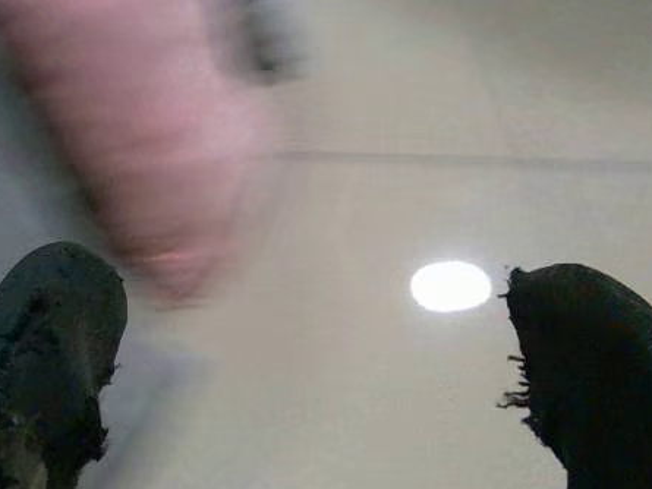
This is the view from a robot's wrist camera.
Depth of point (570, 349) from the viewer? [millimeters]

87 millimeters

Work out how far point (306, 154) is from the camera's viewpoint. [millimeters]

747 millimeters

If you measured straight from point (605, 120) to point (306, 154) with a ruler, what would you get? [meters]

0.411 meters

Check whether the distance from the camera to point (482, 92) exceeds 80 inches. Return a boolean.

False

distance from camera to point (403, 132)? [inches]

30.8 inches

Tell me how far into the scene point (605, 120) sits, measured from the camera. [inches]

32.9 inches

